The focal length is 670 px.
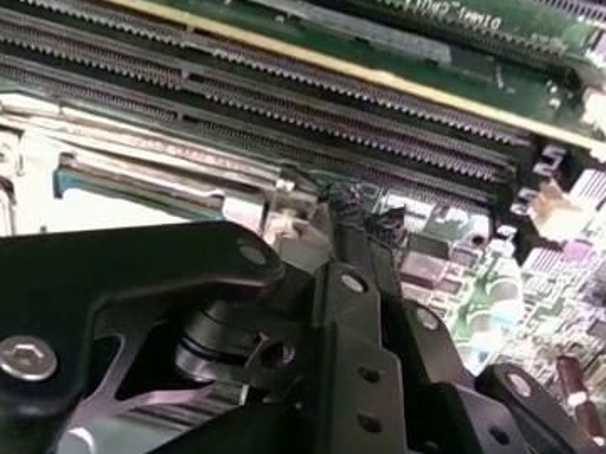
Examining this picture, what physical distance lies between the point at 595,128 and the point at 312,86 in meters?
0.054

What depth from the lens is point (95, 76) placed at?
0.472 feet

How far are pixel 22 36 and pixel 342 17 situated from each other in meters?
0.068

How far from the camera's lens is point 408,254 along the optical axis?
15.7 cm

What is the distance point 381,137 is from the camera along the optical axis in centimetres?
14.1

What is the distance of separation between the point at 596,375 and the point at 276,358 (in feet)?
0.354

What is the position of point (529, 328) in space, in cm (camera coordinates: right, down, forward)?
(5.9, 2.7, 17.5)

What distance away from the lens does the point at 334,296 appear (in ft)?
0.367

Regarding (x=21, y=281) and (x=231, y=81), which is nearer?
(x=21, y=281)

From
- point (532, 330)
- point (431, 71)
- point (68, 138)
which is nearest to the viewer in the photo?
point (431, 71)

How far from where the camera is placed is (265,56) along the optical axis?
0.133 m

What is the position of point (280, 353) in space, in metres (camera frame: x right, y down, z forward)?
(-0.004, 0.021, 0.110)

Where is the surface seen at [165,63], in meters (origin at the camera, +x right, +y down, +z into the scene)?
(-0.028, -0.033, 0.137)

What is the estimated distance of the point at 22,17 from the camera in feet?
0.447

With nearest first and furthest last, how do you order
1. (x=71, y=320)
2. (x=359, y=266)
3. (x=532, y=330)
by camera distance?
(x=71, y=320) < (x=359, y=266) < (x=532, y=330)

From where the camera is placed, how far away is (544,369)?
184 millimetres

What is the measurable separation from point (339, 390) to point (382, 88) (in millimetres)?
69

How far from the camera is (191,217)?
16.0cm

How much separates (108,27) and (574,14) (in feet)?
0.292

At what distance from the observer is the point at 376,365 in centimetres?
9.3

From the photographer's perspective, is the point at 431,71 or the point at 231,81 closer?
the point at 431,71

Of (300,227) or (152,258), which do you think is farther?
(300,227)
